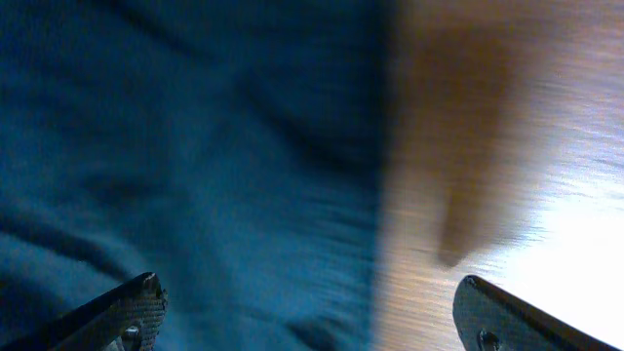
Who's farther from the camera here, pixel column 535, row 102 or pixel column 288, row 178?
pixel column 288, row 178

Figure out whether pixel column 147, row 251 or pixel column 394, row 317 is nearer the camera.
pixel column 394, row 317

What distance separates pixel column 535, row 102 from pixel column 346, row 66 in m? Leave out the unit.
0.051

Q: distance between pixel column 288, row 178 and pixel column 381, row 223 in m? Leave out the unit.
0.036

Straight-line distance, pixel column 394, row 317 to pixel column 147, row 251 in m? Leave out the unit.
0.121

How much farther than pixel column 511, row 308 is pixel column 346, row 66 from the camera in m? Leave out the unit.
0.023

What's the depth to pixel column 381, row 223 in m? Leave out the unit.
0.109

